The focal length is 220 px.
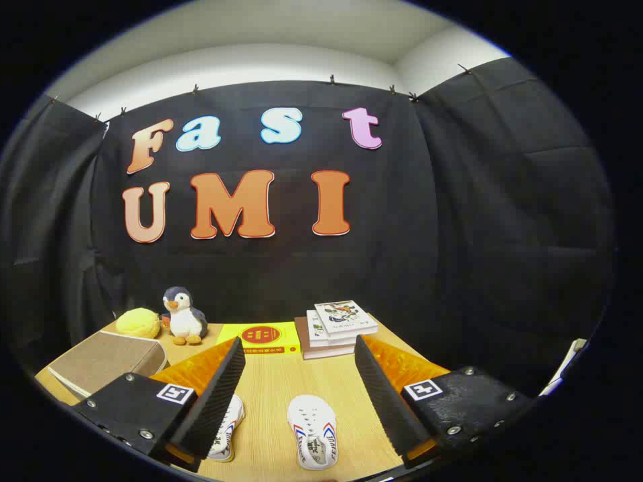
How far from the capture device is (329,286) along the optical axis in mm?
940

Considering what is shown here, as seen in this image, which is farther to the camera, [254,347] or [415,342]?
[415,342]

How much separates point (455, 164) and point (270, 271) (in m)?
1.058

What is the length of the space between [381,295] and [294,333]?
50.0 centimetres

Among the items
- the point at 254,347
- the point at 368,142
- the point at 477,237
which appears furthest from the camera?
the point at 368,142

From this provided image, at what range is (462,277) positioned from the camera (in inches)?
34.24

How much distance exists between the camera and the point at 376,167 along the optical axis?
961mm

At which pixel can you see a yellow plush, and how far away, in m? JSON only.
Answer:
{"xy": [138, 323], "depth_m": 0.485}

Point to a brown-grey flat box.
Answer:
[106,361]

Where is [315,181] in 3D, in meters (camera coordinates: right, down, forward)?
(-0.023, -0.292, 0.914)

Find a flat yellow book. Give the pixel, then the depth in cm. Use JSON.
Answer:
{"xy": [262, 337], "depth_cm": 60.2}

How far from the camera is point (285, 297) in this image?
908 millimetres

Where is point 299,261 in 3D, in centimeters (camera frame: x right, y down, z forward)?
(-9.0, 9.8, 91.6)

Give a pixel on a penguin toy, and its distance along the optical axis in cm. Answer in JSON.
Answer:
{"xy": [185, 316], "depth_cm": 57.8}

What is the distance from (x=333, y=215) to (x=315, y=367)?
2.212 feet

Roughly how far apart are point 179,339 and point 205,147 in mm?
918

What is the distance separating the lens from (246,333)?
620 millimetres

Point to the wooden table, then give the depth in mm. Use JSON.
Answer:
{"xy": [277, 381], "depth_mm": 423}

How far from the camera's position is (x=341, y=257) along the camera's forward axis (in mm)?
947

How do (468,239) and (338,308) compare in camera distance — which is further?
(468,239)

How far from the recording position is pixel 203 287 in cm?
84.7

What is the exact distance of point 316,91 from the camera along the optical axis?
0.893 metres
